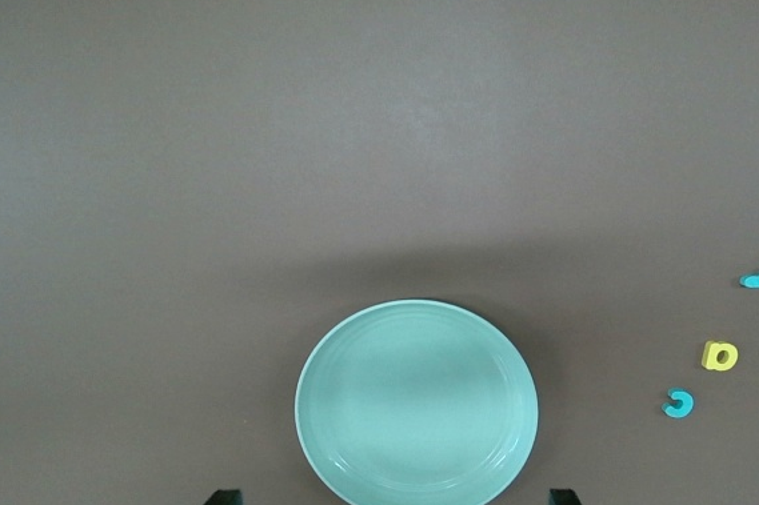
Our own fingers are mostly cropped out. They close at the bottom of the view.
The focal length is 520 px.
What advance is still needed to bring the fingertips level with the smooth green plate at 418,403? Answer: 272 millimeters
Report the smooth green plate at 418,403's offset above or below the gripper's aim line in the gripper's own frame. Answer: down by 44 millimeters
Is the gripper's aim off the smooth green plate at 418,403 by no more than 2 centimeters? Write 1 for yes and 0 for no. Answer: 0
